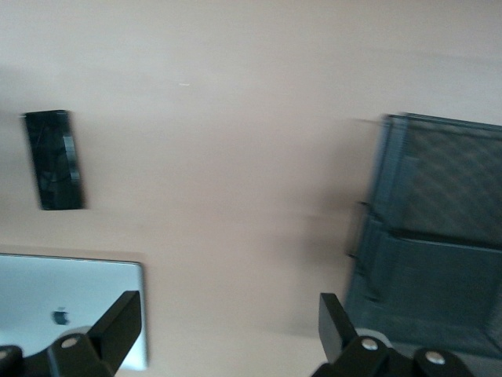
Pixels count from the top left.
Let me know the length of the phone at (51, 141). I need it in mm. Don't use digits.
one hundred fifty-nine millimetres

